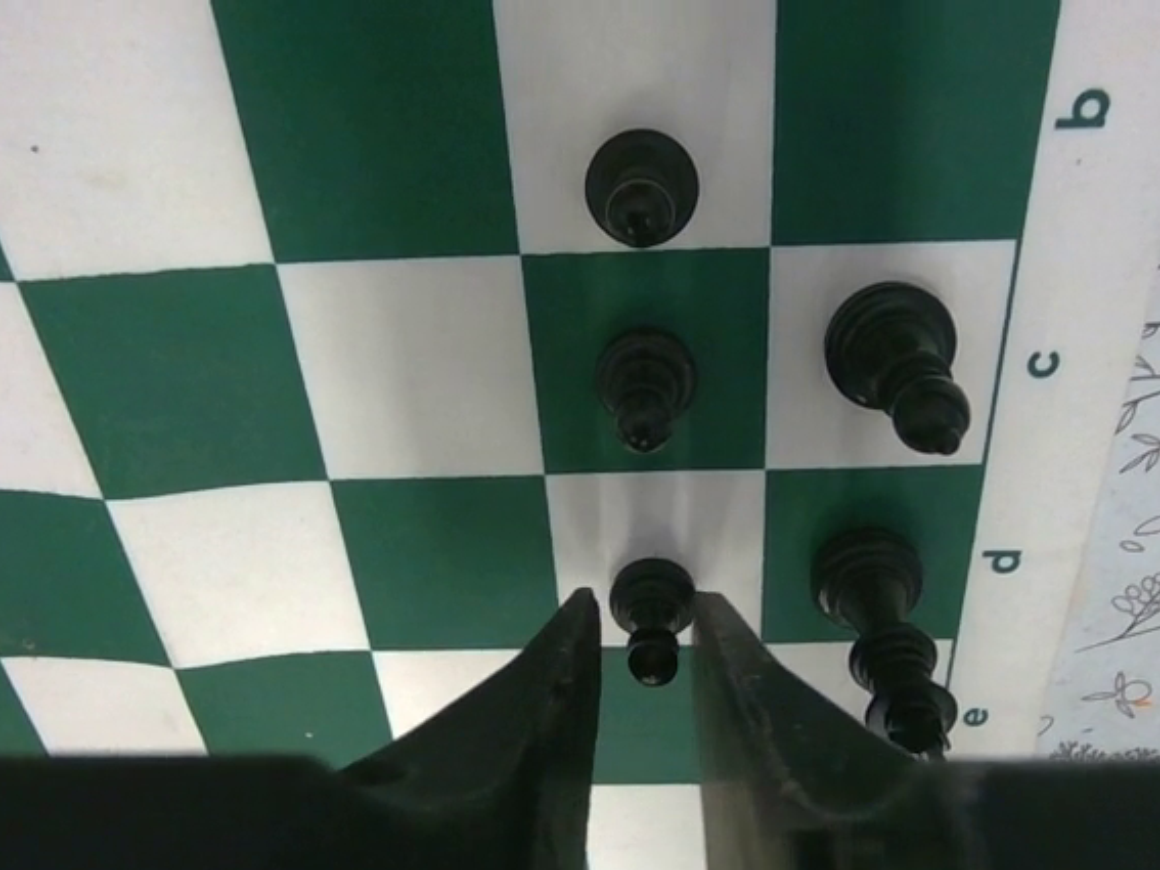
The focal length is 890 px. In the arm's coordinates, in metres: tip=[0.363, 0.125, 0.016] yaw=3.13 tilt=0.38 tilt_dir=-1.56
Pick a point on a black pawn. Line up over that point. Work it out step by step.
Black pawn: at (653, 598)
Going straight down, the gripper lands at: (647, 595)
Gap right in the image ≈ 0.001 m
Gap up in the image ≈ -0.001 m
Image right, in the arm's axes = (cos(yaw), sin(yaw)) = (cos(3.13), sin(3.13)) = (-1.000, 0.012)
Image up, in the arm's axes = (-sin(yaw), cos(yaw)) = (-0.012, -1.000)
Move = gap right × image right + gap up × image up = 0.001 × (-1.000, 0.012) + (-0.001) × (-0.012, -1.000) = (-0.001, 0.001) m
New position = tip + move = (0.363, 0.125) + (-0.001, 0.001) = (0.362, 0.126) m
Length of the move = √((-0.001)² + 0.001²) = 0.001 m
Lined up before the move (within 0.02 m)? 0.001 < 0.02, so yes
